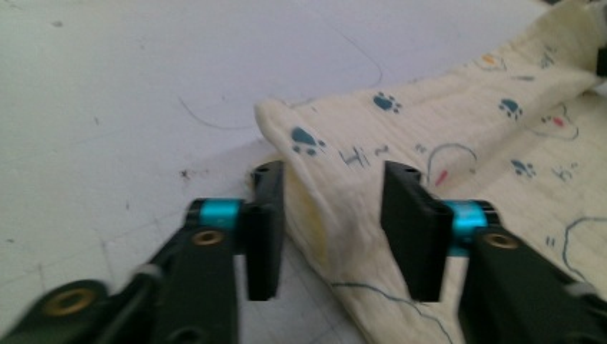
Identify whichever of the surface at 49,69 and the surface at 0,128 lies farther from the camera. The surface at 49,69.
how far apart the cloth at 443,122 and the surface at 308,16 About 15.8 cm.
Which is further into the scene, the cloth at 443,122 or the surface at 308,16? The surface at 308,16.
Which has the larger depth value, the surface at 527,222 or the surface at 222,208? The surface at 527,222.
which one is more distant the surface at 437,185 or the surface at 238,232 The surface at 437,185.
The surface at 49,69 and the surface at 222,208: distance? About 17.2 cm.
